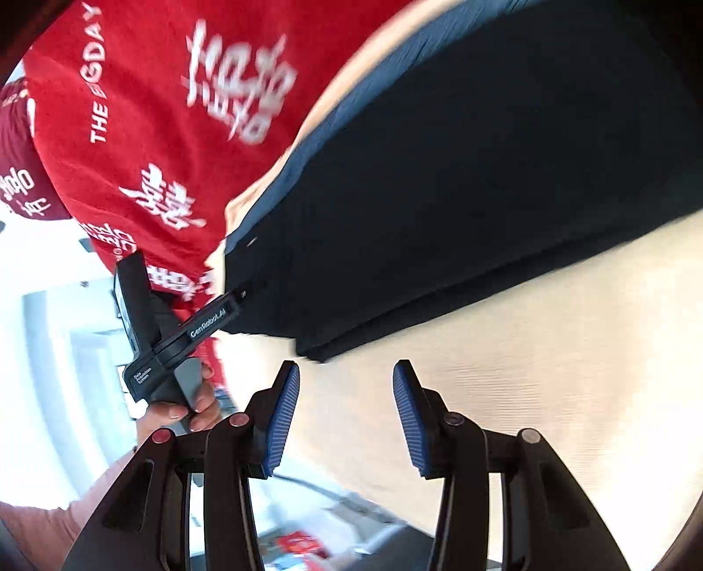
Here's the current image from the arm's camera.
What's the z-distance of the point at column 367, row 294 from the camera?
20.7 centimeters

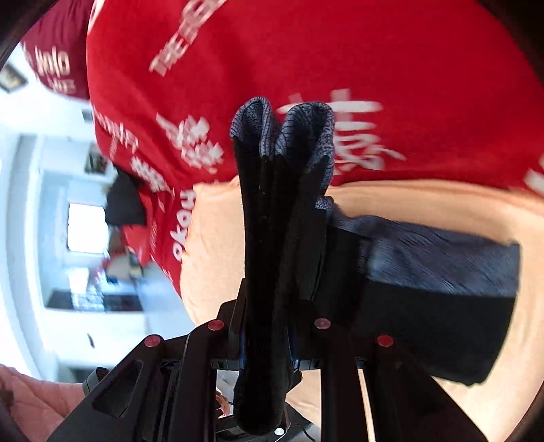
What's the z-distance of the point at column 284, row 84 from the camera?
21.3 centimeters

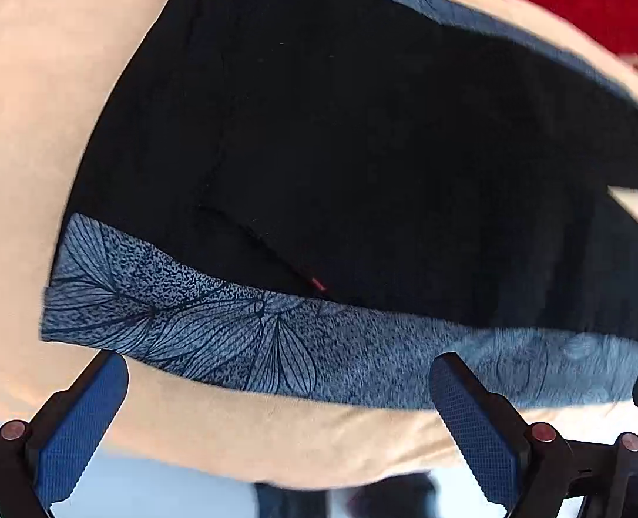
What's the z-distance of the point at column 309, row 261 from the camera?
18.2 centimeters

